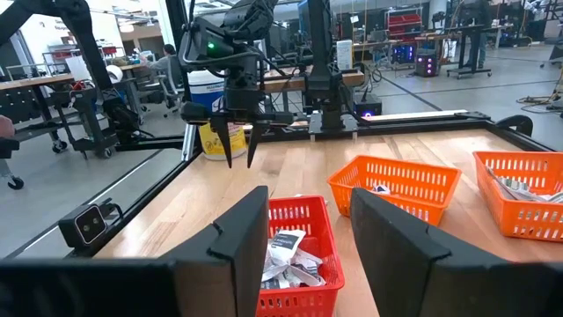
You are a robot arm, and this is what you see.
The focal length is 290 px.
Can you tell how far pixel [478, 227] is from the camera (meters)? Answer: approx. 0.378 m
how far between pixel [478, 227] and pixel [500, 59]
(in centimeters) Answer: approx. 538.4 cm
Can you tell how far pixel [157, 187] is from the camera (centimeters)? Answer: approx. 58.8 cm
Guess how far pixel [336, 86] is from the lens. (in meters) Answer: approx. 0.709 m
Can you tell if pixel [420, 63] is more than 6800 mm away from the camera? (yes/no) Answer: no
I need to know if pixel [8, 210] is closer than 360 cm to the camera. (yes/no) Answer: yes
